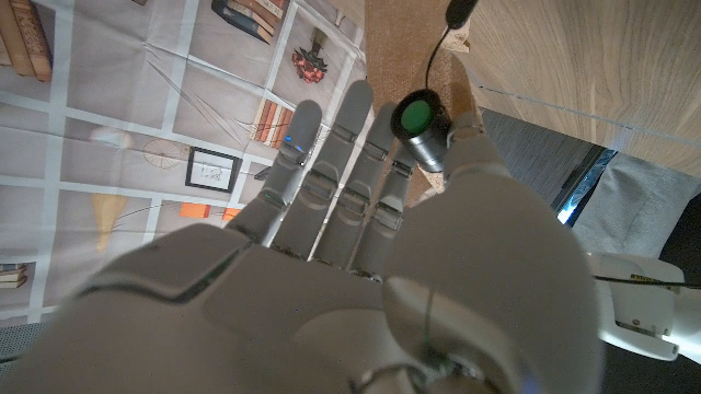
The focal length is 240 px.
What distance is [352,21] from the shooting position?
618mm

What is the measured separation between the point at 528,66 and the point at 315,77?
1.539 ft

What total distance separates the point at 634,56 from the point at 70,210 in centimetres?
94.5

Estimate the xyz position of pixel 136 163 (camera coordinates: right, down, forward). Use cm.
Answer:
(-47.0, -8.3, 52.3)

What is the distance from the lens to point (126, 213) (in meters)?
0.558

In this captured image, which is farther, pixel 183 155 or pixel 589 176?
pixel 589 176

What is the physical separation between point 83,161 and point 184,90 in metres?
0.229

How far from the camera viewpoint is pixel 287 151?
12.4 cm

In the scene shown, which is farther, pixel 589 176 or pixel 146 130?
pixel 589 176

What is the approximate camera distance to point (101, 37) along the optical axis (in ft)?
1.364

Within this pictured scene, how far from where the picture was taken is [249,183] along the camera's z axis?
2.233 ft

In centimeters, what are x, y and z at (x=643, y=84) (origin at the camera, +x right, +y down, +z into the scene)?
(37.2, -14.4, 31.4)

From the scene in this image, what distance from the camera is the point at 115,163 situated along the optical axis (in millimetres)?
504

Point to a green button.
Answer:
[415, 118]

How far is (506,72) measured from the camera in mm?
475

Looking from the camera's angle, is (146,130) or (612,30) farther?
(146,130)

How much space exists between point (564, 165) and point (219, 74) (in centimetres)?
197.1

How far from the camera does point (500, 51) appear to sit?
0.411m
